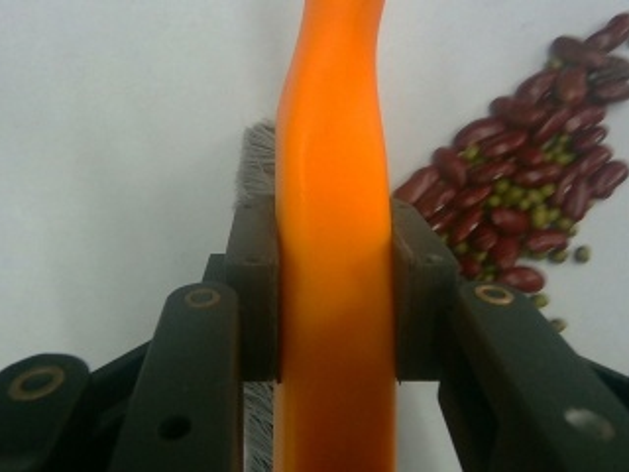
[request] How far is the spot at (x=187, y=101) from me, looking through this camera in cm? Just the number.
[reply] 15.2
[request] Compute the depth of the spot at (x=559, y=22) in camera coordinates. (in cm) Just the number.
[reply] 14.8
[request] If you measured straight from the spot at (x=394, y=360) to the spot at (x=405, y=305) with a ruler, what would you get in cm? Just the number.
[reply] 1.1
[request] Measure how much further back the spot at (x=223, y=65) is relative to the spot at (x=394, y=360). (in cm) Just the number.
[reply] 7.2
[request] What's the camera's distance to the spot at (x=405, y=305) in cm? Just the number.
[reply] 7.7
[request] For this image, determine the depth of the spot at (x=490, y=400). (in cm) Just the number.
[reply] 5.9
